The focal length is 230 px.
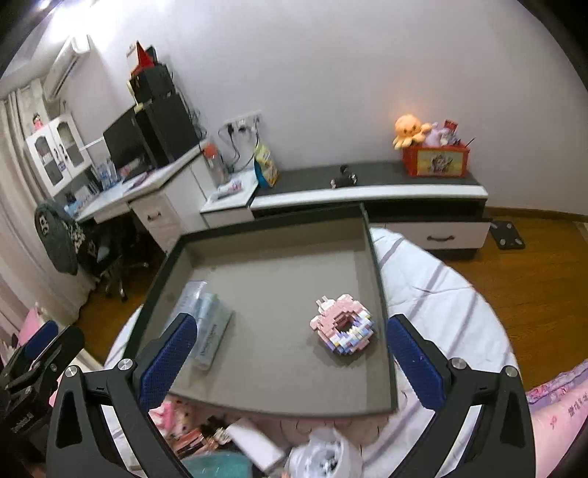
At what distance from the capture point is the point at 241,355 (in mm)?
228

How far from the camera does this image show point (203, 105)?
1.077m

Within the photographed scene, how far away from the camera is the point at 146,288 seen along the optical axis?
4.947ft

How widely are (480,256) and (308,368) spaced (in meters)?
1.315

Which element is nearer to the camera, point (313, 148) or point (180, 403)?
point (180, 403)

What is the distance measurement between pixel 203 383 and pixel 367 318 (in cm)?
19.0

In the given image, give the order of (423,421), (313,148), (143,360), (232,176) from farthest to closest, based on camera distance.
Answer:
(232,176)
(313,148)
(423,421)
(143,360)

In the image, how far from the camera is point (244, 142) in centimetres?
121.2

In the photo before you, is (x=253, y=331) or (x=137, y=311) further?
(x=137, y=311)

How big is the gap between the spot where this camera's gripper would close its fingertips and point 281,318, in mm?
128

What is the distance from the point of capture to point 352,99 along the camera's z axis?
3.062 ft

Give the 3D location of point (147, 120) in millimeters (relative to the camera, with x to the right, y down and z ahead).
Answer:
(-726, -673, 844)

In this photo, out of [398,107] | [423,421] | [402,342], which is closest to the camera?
[402,342]

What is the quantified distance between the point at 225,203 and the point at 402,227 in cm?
89.7

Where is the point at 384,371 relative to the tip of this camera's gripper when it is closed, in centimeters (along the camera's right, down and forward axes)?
(8.6, 7.3, 4.6)

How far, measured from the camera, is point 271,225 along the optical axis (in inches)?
12.29

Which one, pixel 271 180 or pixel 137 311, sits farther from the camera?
pixel 271 180

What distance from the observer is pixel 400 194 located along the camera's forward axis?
87.4cm

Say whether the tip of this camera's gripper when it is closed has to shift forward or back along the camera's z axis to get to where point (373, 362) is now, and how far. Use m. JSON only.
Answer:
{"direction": "forward", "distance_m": 0.057}

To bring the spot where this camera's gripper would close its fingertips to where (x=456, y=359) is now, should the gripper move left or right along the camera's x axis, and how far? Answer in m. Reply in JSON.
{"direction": "right", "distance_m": 0.062}

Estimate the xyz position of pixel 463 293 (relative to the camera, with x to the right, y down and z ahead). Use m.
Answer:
(0.201, 0.048, 0.202)

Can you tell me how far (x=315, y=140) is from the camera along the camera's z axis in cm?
114.3

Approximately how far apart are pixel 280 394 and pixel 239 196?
3.520 ft

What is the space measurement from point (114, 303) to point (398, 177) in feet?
7.377

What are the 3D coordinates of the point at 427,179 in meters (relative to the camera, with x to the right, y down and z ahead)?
(0.657, -0.346, 0.903)

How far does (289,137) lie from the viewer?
1.161m

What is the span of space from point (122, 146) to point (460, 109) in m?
2.146
